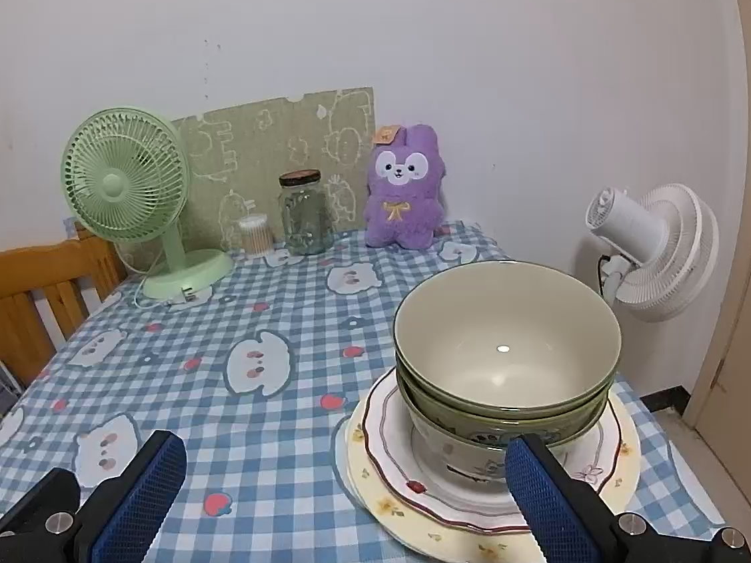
Which side of the image is free of the cream bowl at <505, 340>, left or right?
Options: left | right
left

Looking from the camera, should the label 'the purple plush is on the right of the green desk fan at <123, 160>' be rejected?
Options: no | yes
no

If the white fan at <664, 235> were turned to face toward the green desk fan at <123, 160>, which way would it face in the image, left or right?
Options: left | right
left

